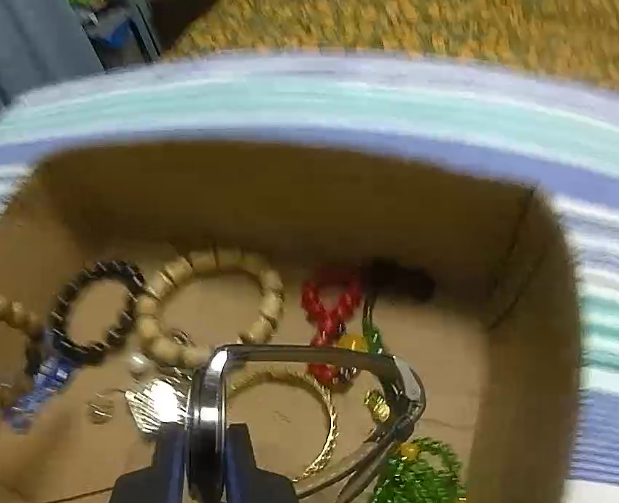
### Please give distance of the silver metal wristwatch located at (210, 418) from pixel (17, 446). Answer in cm.
18.9

### How much distance separates the camera from the silver metal wristwatch located at (210, 418)? Answer in cm.
10.3

### What's the depth to pixel (17, 446)? Answer in cm.
20.3

### Pixel (328, 194) nearer to the lens than pixel (142, 211)? (yes/no)
Yes

### the depth at pixel (211, 259)? Answer in cm.
26.8

